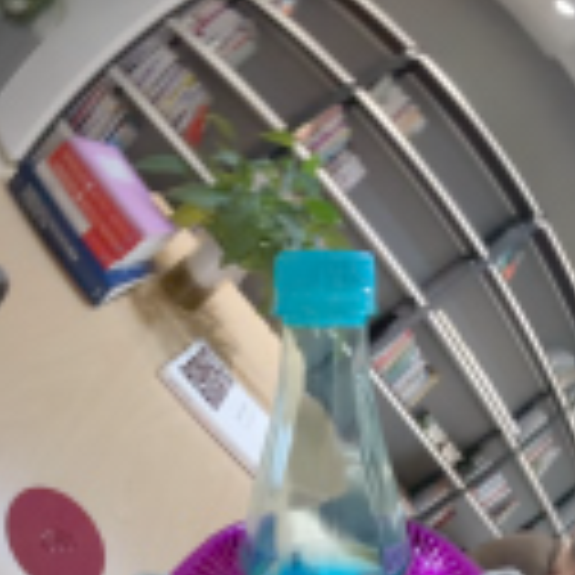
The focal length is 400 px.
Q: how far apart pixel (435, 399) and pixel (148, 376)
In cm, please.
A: 212.1 cm
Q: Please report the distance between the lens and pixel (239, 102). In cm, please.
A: 208.6 cm
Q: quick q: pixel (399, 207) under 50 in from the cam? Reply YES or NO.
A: NO
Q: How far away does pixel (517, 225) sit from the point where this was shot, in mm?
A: 2032 mm
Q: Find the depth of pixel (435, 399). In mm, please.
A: 2230 mm
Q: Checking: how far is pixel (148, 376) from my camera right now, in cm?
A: 48.9 cm
